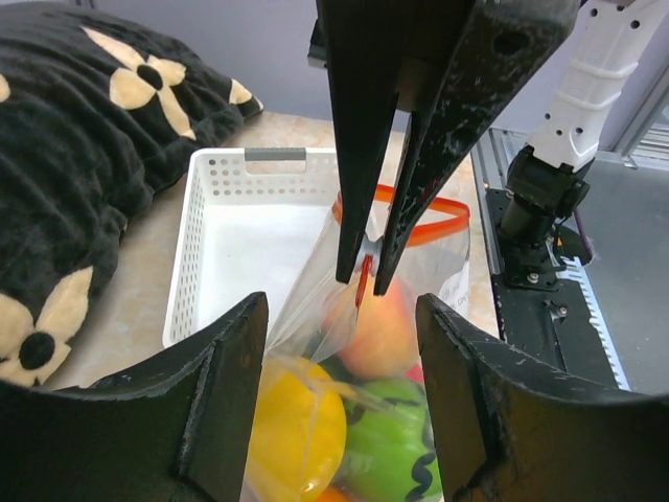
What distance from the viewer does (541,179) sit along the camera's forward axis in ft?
1.54

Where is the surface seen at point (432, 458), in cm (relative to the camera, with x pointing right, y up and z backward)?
(5.4, -12.0, -23.5)

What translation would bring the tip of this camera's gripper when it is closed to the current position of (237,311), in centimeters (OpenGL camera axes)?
(-3.1, 0.1, 2.8)

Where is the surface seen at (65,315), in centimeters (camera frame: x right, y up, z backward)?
(-24.1, -5.6, -35.5)

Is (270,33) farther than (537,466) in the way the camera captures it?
Yes

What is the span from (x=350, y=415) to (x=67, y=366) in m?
0.31

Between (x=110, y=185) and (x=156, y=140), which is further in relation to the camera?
(x=156, y=140)

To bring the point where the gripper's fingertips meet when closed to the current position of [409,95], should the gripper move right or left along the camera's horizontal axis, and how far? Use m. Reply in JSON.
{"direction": "right", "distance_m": 0.019}

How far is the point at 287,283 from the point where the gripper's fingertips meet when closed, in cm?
34.2

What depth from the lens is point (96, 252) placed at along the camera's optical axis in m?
0.40

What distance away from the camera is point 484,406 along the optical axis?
78 millimetres

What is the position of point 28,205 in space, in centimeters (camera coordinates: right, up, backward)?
(-25.9, 3.8, -33.7)

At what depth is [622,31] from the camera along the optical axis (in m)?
0.35

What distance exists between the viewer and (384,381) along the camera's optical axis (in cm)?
25.8

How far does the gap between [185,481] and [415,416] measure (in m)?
0.19

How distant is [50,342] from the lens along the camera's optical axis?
341 mm

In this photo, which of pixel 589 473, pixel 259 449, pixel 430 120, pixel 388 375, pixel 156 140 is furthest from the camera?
pixel 156 140

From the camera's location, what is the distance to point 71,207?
1.239 feet

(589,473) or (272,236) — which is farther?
(272,236)

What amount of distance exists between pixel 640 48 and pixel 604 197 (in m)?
0.37

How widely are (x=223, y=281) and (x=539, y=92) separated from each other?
2.137ft

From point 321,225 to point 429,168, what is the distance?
43.7cm

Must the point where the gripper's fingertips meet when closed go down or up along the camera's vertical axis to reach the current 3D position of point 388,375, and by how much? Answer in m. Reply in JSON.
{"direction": "down", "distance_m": 0.059}

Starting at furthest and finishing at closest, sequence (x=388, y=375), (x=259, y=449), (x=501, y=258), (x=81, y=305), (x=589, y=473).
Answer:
(x=501, y=258), (x=81, y=305), (x=388, y=375), (x=259, y=449), (x=589, y=473)

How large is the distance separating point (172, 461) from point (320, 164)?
1.614 ft

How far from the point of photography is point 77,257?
14.89 inches

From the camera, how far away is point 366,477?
23.4 cm
